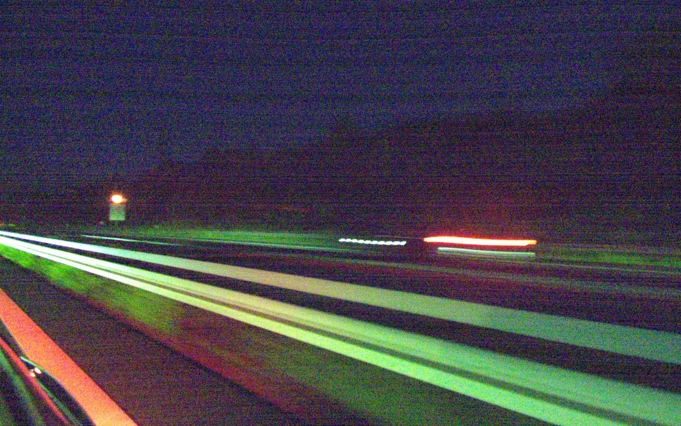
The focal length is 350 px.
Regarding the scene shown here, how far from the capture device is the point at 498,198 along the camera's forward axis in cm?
2495

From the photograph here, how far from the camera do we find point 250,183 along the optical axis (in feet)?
155

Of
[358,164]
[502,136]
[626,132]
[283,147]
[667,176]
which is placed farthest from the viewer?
[283,147]

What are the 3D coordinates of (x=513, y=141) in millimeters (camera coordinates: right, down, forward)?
(12929, -4930, 25680)

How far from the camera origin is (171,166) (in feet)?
222

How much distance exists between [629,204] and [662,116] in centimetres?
495

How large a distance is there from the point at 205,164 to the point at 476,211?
153 ft

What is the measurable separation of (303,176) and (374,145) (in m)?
8.57

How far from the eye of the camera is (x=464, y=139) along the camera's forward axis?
30114 millimetres

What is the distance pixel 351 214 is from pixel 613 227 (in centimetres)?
1995

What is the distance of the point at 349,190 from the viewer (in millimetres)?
34953

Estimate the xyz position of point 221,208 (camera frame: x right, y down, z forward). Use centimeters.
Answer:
(-1597, -37, 4957)

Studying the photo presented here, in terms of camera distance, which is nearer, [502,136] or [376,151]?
[502,136]

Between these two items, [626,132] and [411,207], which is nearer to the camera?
[626,132]

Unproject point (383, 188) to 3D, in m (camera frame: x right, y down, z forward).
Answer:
(4.49, -2.06, 32.57)

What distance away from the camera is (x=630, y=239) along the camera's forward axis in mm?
18185

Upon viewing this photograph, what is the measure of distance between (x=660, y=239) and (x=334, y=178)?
2538cm

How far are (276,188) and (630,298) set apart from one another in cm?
3985

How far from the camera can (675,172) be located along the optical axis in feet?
61.8

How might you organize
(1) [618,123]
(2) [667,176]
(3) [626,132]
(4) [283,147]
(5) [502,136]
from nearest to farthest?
(2) [667,176] → (3) [626,132] → (1) [618,123] → (5) [502,136] → (4) [283,147]

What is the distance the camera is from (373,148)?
117ft

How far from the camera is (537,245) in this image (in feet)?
32.3

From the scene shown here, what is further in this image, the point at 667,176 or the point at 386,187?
the point at 386,187
